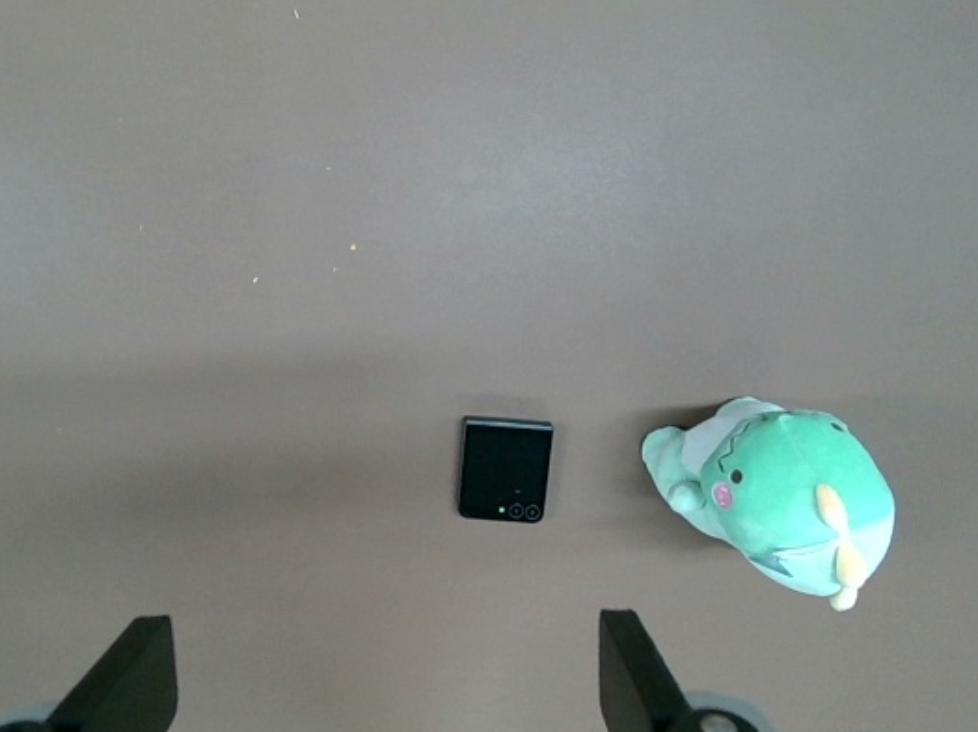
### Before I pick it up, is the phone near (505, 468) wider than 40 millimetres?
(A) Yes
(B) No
(A) Yes

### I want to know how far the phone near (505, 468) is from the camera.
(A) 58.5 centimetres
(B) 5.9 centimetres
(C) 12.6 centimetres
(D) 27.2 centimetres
(A) 58.5 centimetres

